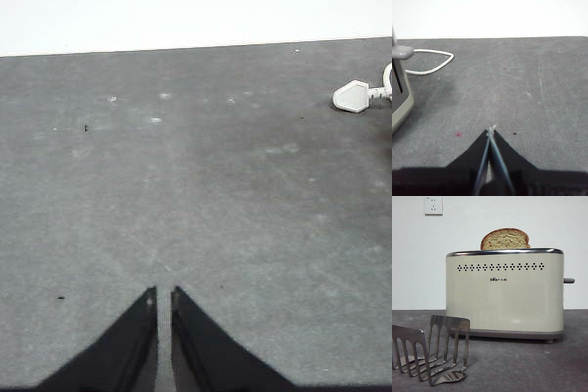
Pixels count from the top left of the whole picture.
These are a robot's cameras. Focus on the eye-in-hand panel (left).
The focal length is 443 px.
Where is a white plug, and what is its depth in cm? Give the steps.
Pixel: (355, 95)
Edges: (333, 92), (369, 99)
Span in pixels = sqrt((369 - 333)**2 + (99 - 92)**2) = 37 px
Physical span ~ 3.9 cm
Distance from the camera = focal length * physical span / span in pixels = 443 * 3.9 / 37 = 46.7 cm
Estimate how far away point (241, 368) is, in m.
0.08
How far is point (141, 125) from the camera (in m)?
0.48
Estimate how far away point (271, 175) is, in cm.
39.0
